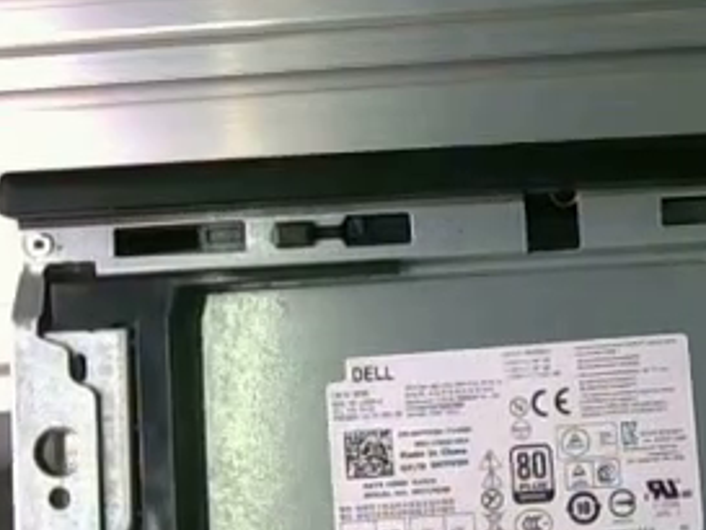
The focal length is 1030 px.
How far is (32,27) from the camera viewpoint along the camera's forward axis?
0.408 m

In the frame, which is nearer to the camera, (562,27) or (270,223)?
(270,223)

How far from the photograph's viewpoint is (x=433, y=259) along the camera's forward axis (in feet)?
0.696

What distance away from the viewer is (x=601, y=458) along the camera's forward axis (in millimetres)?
210

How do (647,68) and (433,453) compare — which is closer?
(433,453)

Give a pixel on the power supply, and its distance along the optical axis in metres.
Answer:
(461, 451), 0.214 metres

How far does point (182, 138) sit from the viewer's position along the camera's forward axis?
0.396 metres

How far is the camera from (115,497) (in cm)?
21.0

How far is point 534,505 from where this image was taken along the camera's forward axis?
211 mm

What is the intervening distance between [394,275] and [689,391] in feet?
0.221

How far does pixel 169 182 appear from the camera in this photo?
21.8cm

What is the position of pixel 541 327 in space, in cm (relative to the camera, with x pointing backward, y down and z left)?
(-21.4, 1.3, -4.0)

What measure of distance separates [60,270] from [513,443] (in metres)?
0.100

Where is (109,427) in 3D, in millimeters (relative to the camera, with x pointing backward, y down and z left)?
(-211, 33, 47)

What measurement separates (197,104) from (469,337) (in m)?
0.211

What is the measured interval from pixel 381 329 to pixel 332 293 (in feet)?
0.042

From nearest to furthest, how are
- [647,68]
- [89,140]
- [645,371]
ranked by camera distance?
1. [645,371]
2. [647,68]
3. [89,140]

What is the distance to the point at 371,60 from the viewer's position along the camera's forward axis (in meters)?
0.389
